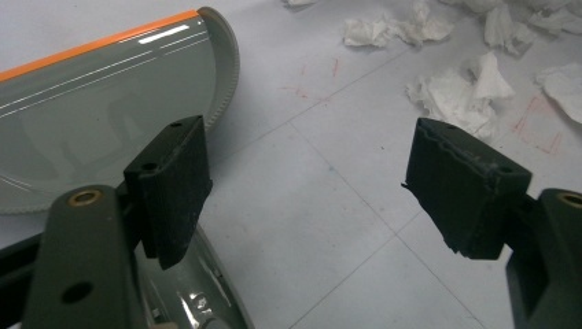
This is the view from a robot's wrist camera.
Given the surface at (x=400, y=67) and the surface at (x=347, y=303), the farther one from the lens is the surface at (x=400, y=67).
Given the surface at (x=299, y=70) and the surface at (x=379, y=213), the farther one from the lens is the surface at (x=299, y=70).
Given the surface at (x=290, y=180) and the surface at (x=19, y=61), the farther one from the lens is the surface at (x=19, y=61).
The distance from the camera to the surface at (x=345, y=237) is 0.155 m.
